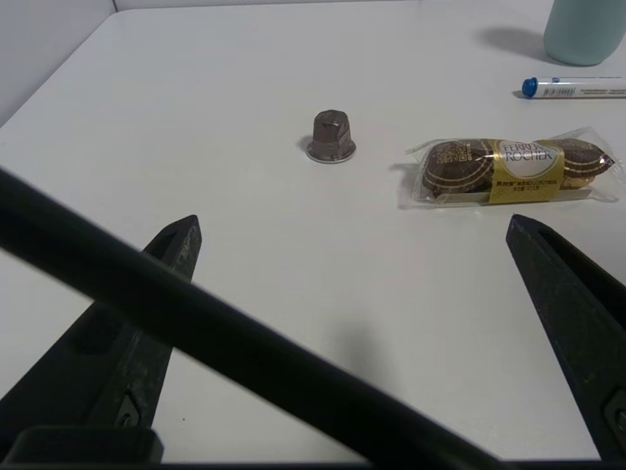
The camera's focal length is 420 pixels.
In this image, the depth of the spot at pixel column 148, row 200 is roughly 273 mm.
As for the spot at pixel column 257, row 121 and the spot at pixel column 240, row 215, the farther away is the spot at pixel column 257, row 121.
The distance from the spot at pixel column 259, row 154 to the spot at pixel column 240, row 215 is 65 mm.
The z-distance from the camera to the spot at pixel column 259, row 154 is 306 mm.
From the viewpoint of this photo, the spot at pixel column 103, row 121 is 349 mm away.
